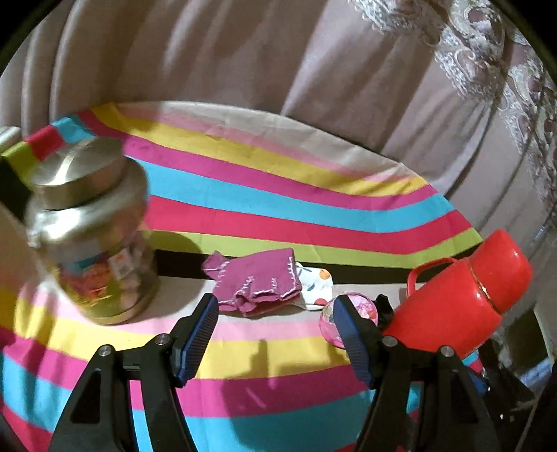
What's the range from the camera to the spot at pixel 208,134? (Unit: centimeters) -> 36.2 cm
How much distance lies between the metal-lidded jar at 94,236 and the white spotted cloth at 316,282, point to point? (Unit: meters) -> 0.250 m
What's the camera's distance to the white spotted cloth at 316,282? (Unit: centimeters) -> 27.3 cm
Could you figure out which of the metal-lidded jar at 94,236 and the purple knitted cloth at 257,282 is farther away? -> the purple knitted cloth
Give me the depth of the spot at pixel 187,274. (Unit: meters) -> 0.257 m
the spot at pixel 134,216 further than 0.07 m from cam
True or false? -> true
